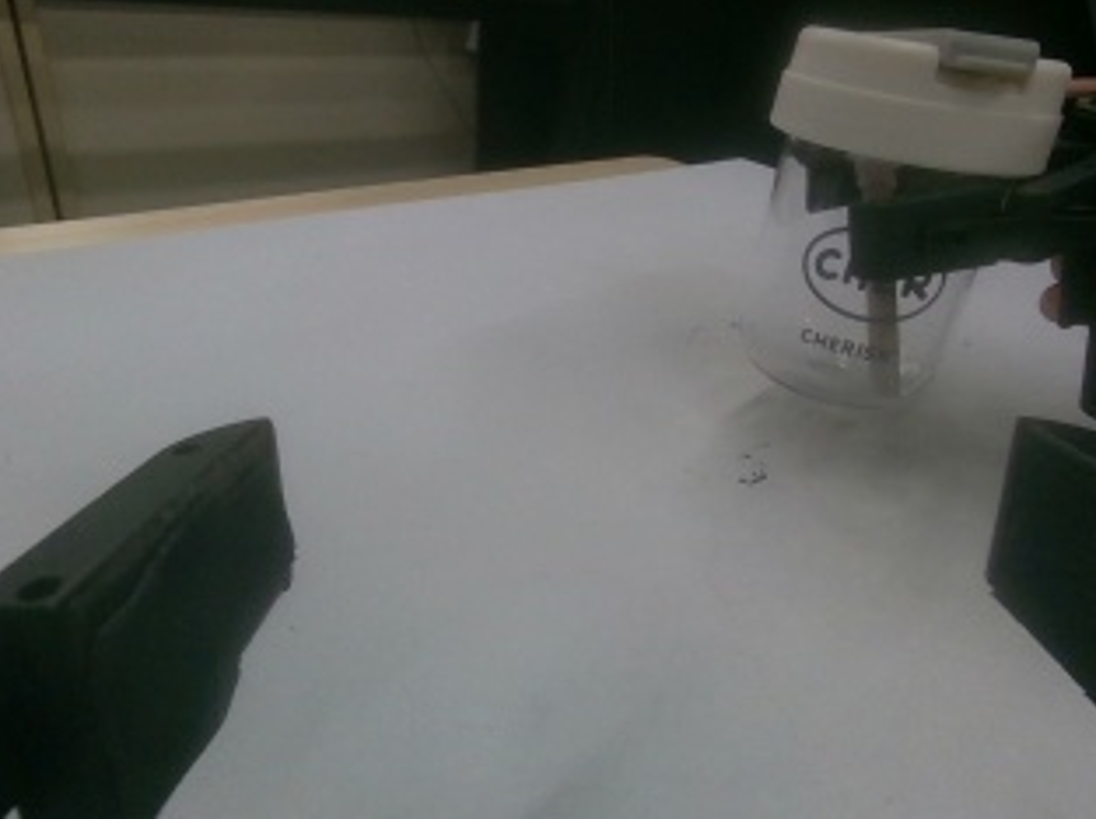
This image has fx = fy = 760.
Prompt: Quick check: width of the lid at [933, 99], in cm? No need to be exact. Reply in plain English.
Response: The span of the lid at [933, 99] from edge to edge is 3 cm.

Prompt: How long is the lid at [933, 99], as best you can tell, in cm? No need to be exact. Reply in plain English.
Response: From one end to the other, the lid at [933, 99] is roughly 8 cm.

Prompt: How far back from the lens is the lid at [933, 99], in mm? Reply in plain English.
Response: The z-distance from the camera to the lid at [933, 99] is 204 mm.

